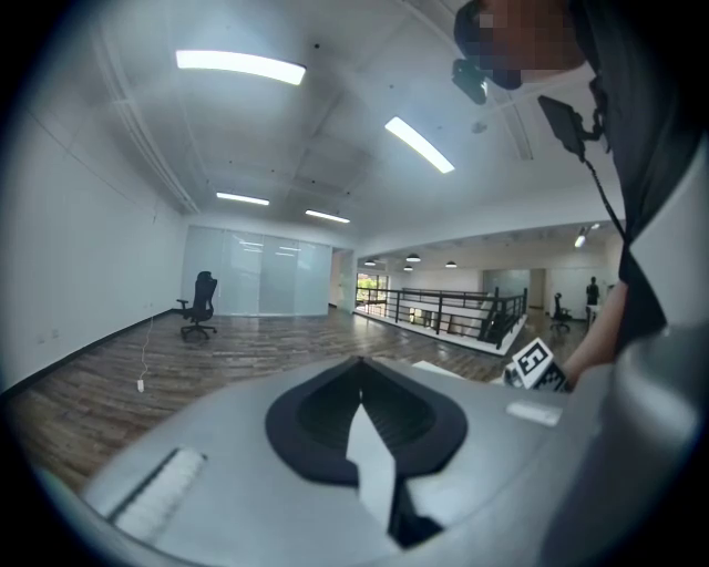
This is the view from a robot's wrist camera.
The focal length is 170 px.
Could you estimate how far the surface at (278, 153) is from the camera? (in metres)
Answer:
2.71 metres
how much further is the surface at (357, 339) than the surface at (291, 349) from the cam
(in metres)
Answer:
0.73 metres
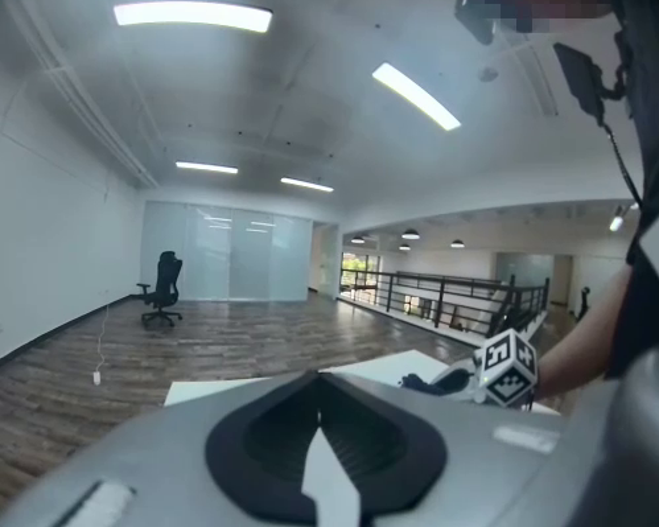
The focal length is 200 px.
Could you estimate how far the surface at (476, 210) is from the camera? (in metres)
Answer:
2.77 metres
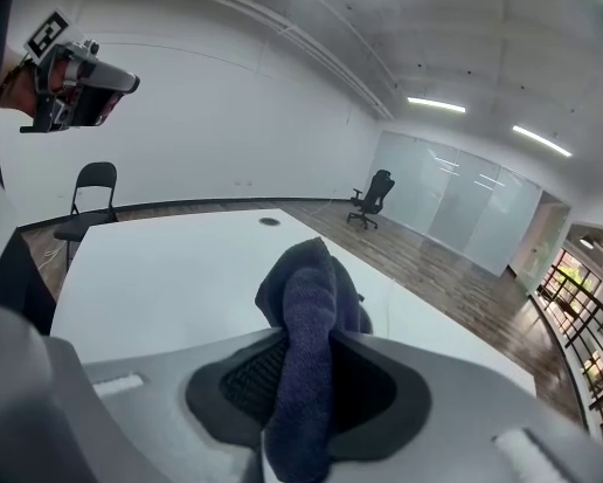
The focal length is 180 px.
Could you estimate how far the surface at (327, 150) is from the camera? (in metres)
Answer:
3.55 metres
